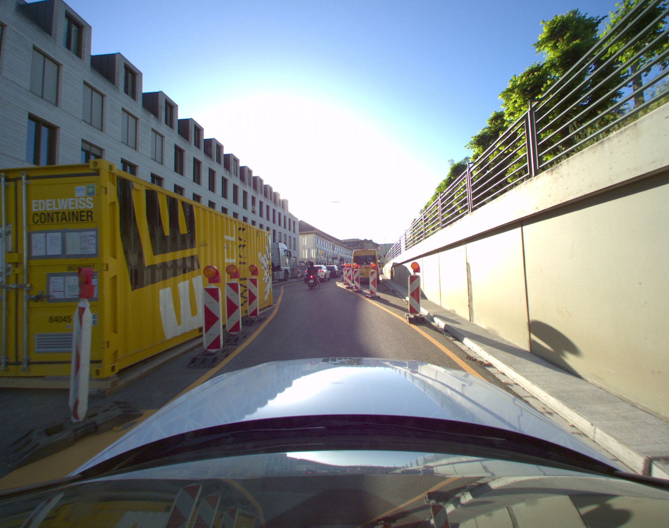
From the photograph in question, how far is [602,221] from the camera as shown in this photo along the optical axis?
2613 millimetres

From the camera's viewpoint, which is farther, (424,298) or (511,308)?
(424,298)

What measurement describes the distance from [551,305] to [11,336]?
274 inches

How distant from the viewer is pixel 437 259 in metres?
8.00

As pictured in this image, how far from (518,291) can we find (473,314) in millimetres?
1753

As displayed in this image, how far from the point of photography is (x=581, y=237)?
112 inches

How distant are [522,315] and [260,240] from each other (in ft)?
23.0

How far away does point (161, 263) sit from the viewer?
3.94m

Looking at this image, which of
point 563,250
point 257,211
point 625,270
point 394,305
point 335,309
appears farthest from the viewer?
point 257,211

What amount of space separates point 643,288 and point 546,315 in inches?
48.5

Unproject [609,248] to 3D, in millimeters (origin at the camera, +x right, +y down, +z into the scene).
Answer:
(2737, -138, 2537)

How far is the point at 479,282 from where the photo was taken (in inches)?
207

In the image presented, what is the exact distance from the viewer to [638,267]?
2.29 metres

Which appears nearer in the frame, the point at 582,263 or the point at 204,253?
the point at 582,263

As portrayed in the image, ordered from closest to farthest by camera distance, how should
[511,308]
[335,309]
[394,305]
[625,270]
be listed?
[625,270], [511,308], [335,309], [394,305]

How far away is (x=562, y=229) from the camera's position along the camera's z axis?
3.11 meters

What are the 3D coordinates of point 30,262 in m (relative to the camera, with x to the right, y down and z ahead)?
(-3.93, 0.01, 3.19)

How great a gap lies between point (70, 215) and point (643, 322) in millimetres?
6331

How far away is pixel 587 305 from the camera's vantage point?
2.81 meters

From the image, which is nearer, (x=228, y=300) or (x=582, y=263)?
(x=582, y=263)

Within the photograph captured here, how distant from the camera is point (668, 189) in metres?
2.05

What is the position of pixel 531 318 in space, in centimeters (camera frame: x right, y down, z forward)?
(284, 82, 371)

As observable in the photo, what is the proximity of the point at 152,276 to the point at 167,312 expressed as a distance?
2.06 feet
